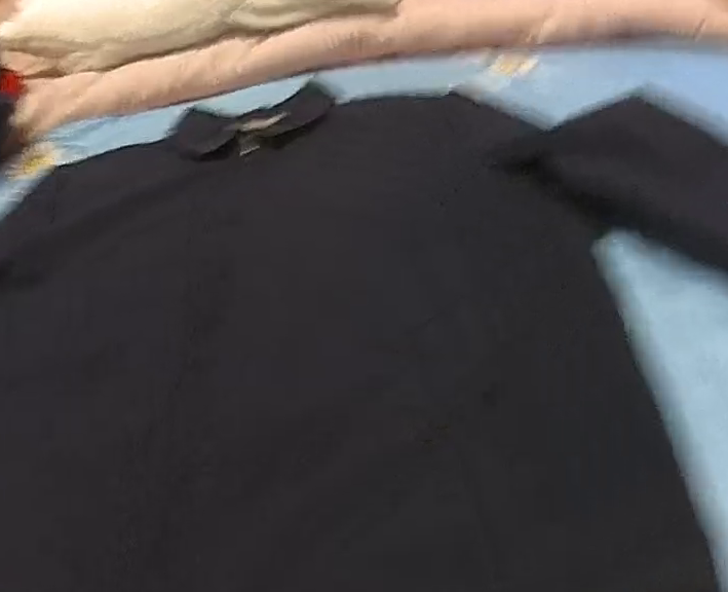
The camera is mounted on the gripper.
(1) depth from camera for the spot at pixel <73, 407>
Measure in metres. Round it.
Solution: 0.35
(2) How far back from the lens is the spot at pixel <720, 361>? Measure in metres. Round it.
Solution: 0.29
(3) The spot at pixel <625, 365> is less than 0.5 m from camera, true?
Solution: yep
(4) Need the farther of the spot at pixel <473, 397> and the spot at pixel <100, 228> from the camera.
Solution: spot at pixel <100, 228>
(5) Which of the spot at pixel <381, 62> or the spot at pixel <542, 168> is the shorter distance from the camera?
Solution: spot at pixel <542, 168>
